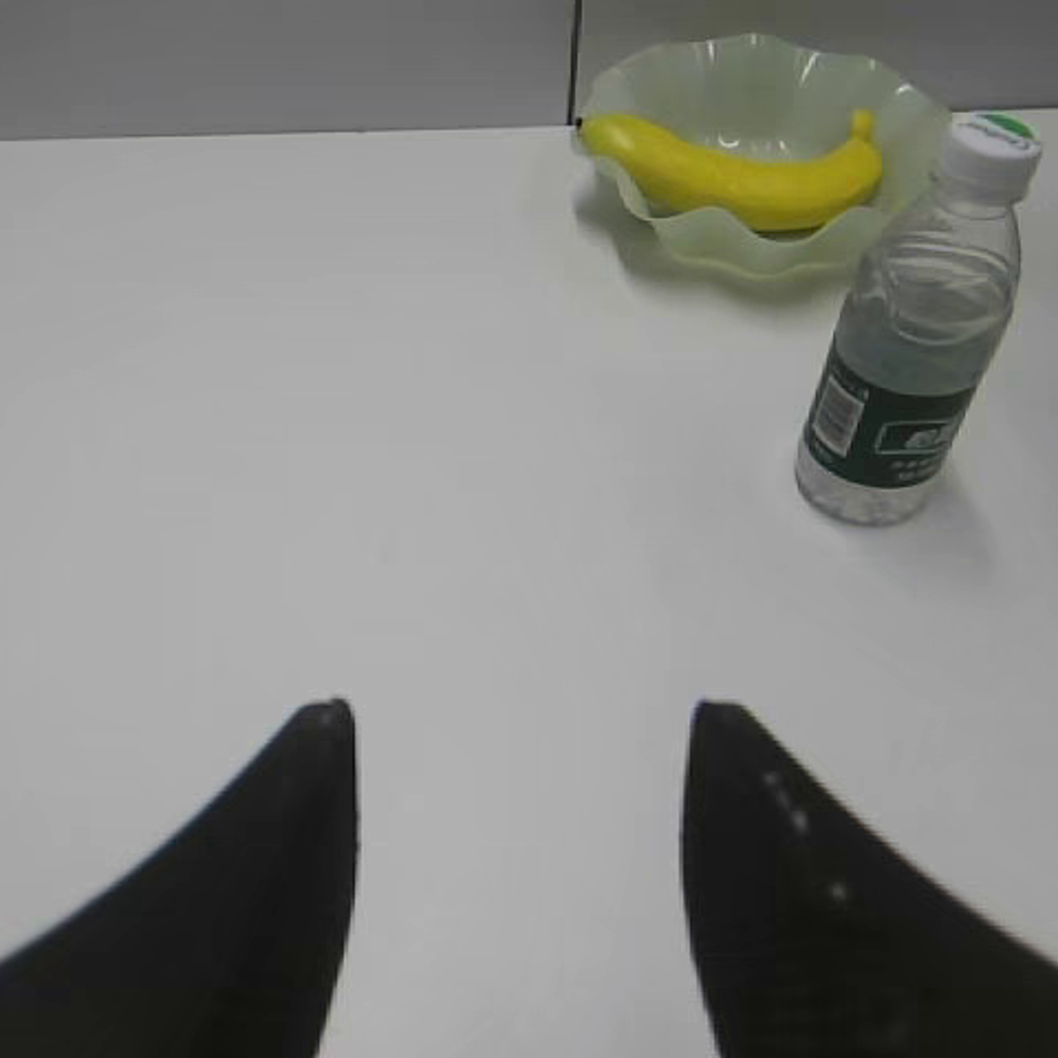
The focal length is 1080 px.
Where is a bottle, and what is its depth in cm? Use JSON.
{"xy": [909, 329], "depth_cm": 39.9}
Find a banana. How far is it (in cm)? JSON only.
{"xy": [735, 168], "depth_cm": 59.6}
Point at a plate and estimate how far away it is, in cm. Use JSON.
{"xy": [913, 109], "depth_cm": 63.2}
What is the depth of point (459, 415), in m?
0.515
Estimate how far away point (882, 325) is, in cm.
40.5
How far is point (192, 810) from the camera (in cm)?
37.6
